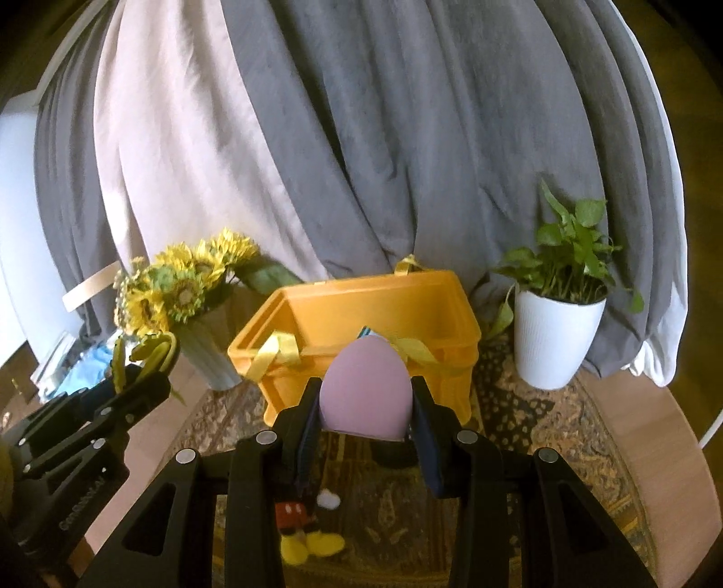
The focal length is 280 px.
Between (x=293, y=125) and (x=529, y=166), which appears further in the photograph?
(x=293, y=125)

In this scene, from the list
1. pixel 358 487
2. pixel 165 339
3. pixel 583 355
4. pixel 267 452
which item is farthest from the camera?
pixel 583 355

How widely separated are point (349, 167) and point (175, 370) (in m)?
0.59

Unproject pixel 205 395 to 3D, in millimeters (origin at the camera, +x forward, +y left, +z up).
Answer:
(454, 309, -163)

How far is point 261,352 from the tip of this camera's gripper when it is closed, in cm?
20.2

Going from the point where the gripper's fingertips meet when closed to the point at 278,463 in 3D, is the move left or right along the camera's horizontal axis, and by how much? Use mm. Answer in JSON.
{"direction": "left", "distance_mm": 26}

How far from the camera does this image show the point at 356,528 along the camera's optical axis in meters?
0.23

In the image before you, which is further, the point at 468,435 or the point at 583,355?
the point at 583,355

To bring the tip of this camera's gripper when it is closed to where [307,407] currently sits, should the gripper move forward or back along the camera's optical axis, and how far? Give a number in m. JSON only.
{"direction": "back", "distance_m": 0.036}

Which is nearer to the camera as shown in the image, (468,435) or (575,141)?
(468,435)

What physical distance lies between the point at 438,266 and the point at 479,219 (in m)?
0.10

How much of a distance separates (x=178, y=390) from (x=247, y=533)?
591mm

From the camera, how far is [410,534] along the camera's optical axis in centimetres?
21.6

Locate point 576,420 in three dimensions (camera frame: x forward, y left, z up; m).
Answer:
(0.281, -0.291, -0.152)

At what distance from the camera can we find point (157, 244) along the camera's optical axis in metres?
0.47

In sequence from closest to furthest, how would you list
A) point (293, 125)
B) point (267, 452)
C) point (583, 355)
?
point (267, 452) < point (583, 355) < point (293, 125)

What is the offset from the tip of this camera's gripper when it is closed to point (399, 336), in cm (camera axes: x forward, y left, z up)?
(34.2, -5.6, -0.7)

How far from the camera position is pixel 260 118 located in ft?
1.33

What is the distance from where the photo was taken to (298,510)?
0.739ft

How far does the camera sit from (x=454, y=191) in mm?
351

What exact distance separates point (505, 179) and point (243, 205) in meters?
0.45

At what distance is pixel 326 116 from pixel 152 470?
0.64 m

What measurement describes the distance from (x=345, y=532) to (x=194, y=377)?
1.510ft

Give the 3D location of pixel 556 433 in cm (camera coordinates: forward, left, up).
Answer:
(27.7, -25.0, -16.2)

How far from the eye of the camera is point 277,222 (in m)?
0.49

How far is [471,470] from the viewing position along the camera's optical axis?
0.192 ft

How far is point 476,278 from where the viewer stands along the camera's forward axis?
44.1 centimetres
